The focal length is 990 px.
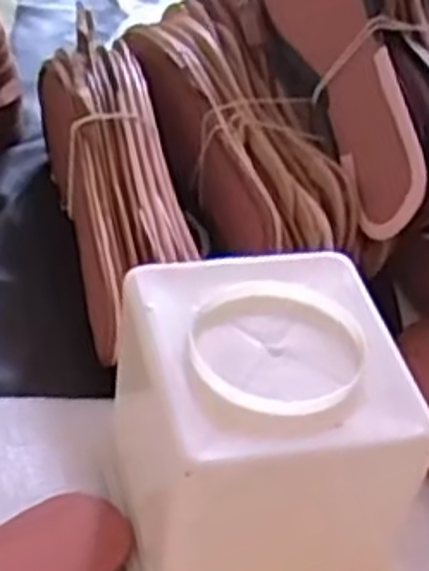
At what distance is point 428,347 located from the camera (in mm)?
545

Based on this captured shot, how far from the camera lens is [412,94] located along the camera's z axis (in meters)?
0.525

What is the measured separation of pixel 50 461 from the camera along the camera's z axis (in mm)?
457

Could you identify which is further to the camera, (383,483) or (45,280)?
(45,280)

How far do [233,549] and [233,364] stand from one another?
6.7cm

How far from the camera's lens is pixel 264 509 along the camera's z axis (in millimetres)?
340

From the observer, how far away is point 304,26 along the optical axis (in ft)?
1.983

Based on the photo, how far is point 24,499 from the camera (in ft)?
1.440

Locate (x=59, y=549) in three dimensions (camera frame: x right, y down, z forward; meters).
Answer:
(-0.066, 0.112, 0.410)

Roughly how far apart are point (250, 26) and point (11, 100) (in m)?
0.160

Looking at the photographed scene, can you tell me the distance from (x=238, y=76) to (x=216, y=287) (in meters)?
0.267

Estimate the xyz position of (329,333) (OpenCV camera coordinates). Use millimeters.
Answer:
(44, 19, 381)

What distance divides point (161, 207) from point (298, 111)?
0.123 metres

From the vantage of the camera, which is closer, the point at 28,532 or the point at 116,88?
the point at 28,532

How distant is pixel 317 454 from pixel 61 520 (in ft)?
0.442

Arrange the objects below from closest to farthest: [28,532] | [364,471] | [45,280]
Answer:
[364,471]
[28,532]
[45,280]

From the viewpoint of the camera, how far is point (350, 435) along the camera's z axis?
1.135 ft

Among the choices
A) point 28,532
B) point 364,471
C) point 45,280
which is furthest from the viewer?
point 45,280

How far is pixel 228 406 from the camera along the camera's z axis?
0.348 metres

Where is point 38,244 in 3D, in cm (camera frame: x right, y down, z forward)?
(-10.3, -2.3, 59.3)

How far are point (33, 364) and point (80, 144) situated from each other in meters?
0.127

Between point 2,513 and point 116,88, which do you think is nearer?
point 2,513

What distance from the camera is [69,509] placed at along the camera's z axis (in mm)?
422
